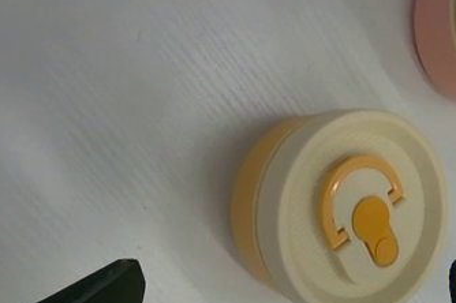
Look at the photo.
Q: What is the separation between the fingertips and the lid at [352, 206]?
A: About 13.6 cm.
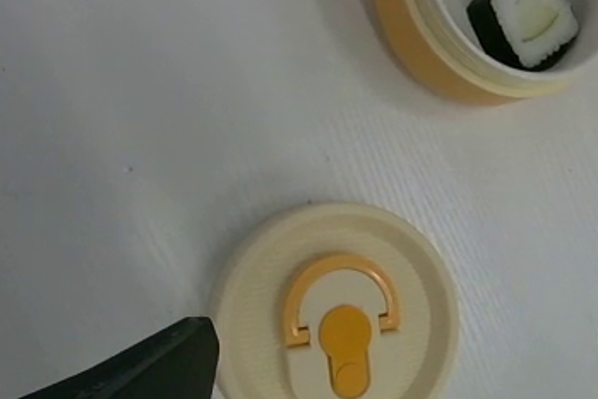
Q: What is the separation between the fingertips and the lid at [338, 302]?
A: About 15.1 cm.
